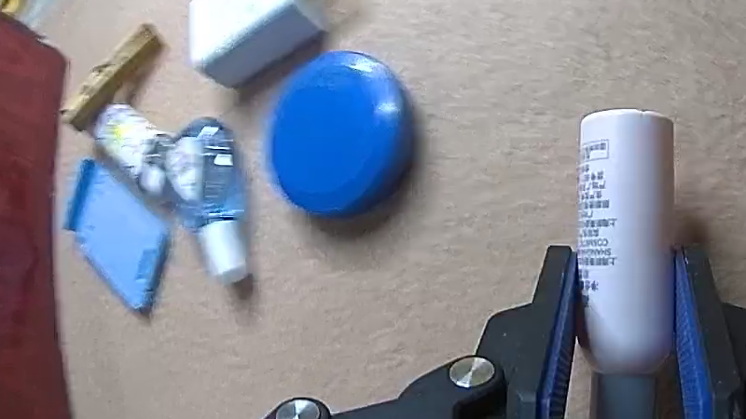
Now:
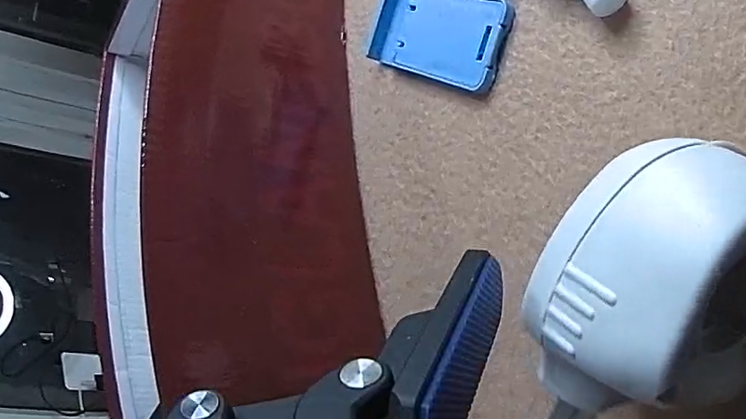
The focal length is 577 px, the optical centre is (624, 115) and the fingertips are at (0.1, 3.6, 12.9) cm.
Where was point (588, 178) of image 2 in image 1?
out of view
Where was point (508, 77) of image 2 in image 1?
[163, 305]
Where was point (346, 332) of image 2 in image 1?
out of view
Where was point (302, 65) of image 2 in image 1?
[18, 211]
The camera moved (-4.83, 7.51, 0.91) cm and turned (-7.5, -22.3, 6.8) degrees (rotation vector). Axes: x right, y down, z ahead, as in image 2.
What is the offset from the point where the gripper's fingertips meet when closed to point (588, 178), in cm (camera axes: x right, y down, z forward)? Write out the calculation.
Match in image 1: out of view, so can't triangulate
Estimated depth ≈ 18.0 cm
Right of the camera = (x − centre x) × depth / focal length = (588 − 624) × 18.0 / 577 = -1.1 cm
Down from the camera = (y − centre y) × depth / focal length = (178 − 115) × 18.0 / 577 = 2.0 cm
Offset = (right, down, depth) − fingertips = (-1.1, 2.0, 18.0) − (0.1, 3.6, 12.9) = (-1.2, -1.6, 5.1) cm
Between the fingers? no
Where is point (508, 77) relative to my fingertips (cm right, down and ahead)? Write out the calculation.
Match in image 1: (163, 305)
Lens distortion: too large to triangulate
Estimated depth ≈ 20.4 cm
Right of the camera = (x − centre x) × depth / focal length = (508 − 624) × 20.4 / 577 = -4.1 cm
Down from the camera = (y − centre y) × depth / focal length = (77 − 115) × 20.4 / 577 = -1.3 cm
Offset = (right, down, depth) − fingertips = (-4.1, -1.3, 20.4) − (0.1, 3.6, 12.9) = (-4.2, -4.9, 7.5) cm
Between the fingers? no
